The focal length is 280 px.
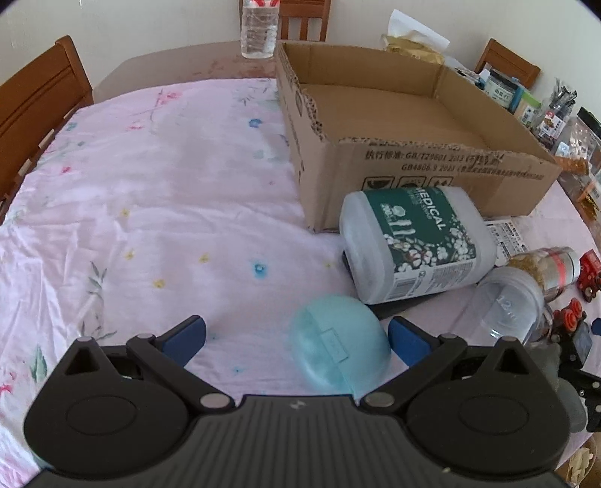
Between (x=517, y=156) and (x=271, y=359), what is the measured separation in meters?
0.221

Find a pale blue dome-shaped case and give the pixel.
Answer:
[338,347]

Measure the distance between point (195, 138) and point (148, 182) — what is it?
7.1 cm

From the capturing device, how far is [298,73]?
0.305 metres

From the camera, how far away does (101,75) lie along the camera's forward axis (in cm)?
90.7

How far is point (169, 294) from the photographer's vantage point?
0.519 feet

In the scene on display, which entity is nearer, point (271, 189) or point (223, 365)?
point (223, 365)

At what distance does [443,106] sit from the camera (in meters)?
0.333

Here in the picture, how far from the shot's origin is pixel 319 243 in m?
0.190

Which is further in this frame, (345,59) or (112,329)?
(345,59)

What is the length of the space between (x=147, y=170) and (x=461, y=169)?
25.0 cm

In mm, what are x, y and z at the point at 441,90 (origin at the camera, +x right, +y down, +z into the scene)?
(217, -243, 327)

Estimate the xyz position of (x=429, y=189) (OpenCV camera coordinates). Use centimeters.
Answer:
(8.2, -3.9, 15.6)

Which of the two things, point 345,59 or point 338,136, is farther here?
point 345,59

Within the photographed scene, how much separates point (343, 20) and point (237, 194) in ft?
4.149

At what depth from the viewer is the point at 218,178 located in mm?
216

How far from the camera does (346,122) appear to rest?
26.3 cm

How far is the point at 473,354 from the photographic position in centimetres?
7.9
